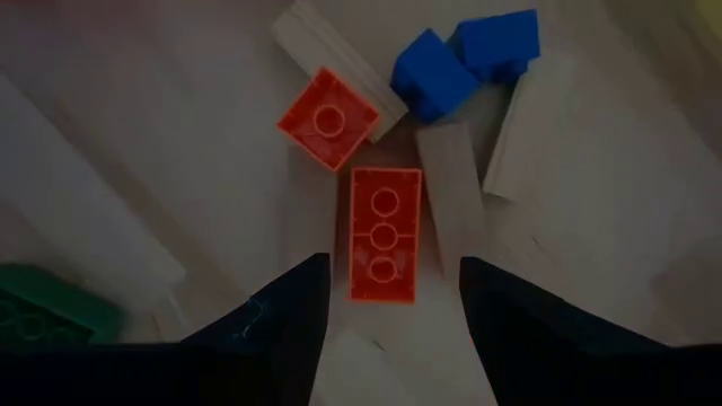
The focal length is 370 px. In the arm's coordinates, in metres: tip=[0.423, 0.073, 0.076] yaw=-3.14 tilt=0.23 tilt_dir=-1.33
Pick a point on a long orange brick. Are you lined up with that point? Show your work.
Long orange brick: at (385, 235)
Going straight down, the gripper lands at: (394, 226)
Offset right in the picture ≈ -0.004 m
Offset up in the picture ≈ -0.004 m
Picture right, in the arm's axes = (cos(yaw), sin(yaw)) = (cos(-3.14), sin(-3.14)) = (-1.000, -0.002)
Picture up, in the arm's axes = (-sin(yaw), cos(yaw)) = (0.002, -1.000)
Move = offset right · picture right + offset up · picture up = -0.004 · (-1.000, -0.002) + (-0.004) · (0.002, -1.000) = (0.004, 0.004) m
Target = tip + move = (0.423, 0.073) + (0.004, 0.004) = (0.427, 0.077) m
Distance to move = √(0.004² + 0.004²) = 0.006 m
Lined up (within 0.02 m)? 0.006 < 0.02, so yes
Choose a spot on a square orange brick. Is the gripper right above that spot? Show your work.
Square orange brick: at (328, 118)
Going straight down, the gripper lands at: (394, 226)
Offset right in the picture ≈ -0.028 m
Offset up in the picture ≈ 0.048 m
Picture right, in the arm's axes = (cos(yaw), sin(yaw)) = (cos(-3.14), sin(-3.14)) = (-1.000, -0.002)
Picture up, in the arm's axes = (-sin(yaw), cos(yaw)) = (0.002, -1.000)
Move = offset right · picture right + offset up · picture up = -0.028 · (-1.000, -0.002) + 0.048 · (0.002, -1.000) = (0.028, -0.048) m
Target = tip + move = (0.423, 0.073) + (0.028, -0.048) = (0.451, 0.025) m
Distance to move = √(0.028² + (-0.048)²) = 0.056 m
Lined up (within 0.02 m)? 0.056 ≥ 0.02, so no
